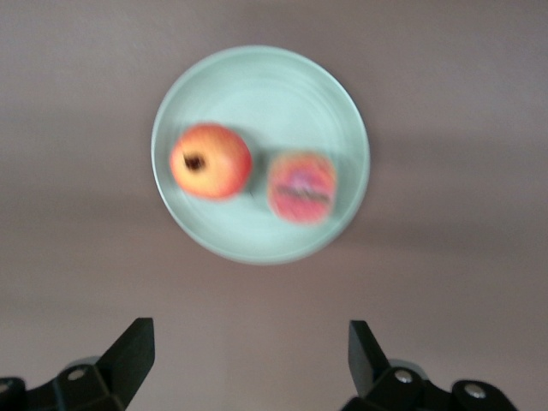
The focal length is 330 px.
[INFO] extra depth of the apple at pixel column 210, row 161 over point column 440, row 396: 19 centimetres
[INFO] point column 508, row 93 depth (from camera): 34 centimetres
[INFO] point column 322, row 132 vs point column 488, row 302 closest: point column 322, row 132
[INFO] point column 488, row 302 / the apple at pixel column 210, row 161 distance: 39 centimetres
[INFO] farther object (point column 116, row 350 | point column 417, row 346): point column 417, row 346
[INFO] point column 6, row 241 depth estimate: 42 centimetres
